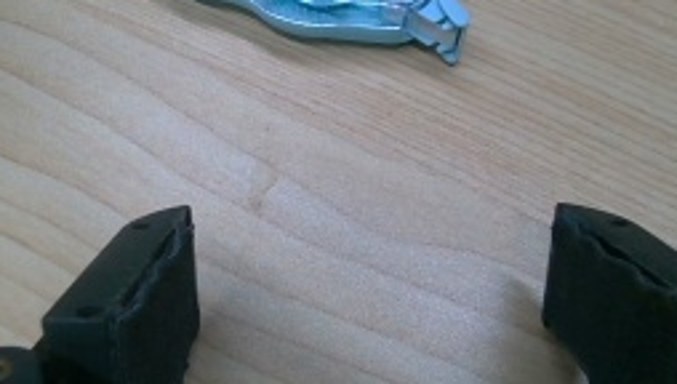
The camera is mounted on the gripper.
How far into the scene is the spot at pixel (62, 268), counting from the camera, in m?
~0.110 meters.
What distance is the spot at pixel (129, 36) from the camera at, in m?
~0.143 meters.
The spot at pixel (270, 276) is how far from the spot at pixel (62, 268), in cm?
~4.0 centimeters.
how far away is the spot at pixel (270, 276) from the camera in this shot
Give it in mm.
~111 millimeters.
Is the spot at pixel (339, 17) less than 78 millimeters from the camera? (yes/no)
No.
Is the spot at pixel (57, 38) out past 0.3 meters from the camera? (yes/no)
No.
